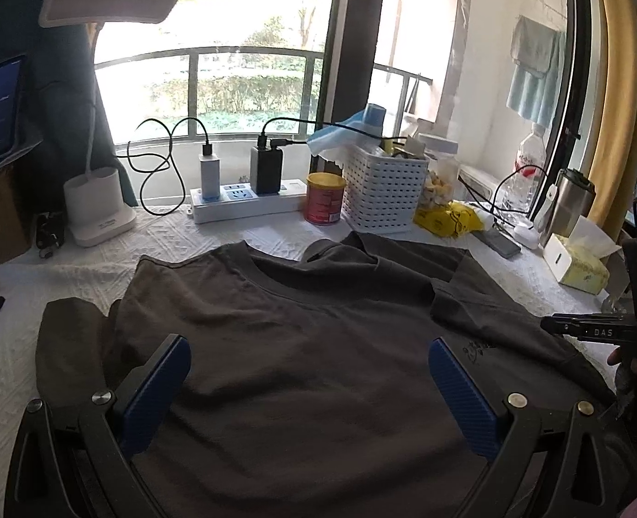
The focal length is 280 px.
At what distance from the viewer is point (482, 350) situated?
0.233m

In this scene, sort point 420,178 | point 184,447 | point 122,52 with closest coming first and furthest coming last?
point 184,447 < point 420,178 < point 122,52

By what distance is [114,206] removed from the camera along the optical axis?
1.065 feet

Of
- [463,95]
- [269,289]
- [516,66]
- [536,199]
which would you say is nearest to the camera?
[269,289]

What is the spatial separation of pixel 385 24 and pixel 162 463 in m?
2.589

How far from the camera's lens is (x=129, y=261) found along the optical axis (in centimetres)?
27.5

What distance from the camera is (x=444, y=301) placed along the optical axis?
27.8 cm

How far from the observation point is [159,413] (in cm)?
7.4

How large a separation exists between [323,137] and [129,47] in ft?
5.804

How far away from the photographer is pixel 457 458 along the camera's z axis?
14.7 centimetres

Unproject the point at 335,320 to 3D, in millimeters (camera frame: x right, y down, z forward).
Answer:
(16, 55, 250)

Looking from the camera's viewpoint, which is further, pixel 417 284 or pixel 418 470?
pixel 417 284

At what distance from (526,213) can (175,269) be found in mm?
652

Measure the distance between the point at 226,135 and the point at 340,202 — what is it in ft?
5.388

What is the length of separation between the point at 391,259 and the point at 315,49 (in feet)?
5.922

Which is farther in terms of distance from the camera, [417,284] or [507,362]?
[417,284]

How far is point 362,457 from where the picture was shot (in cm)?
15.0

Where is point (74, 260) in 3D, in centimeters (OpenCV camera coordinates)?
(-29.9, 0.2, 25.0)

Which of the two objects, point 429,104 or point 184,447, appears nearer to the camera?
point 184,447

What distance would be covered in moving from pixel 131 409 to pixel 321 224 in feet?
1.169

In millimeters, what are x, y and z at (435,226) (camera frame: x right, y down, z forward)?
(181, -50, 407)

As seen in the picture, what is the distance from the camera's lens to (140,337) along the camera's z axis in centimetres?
17.3

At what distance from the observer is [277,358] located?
20.8cm
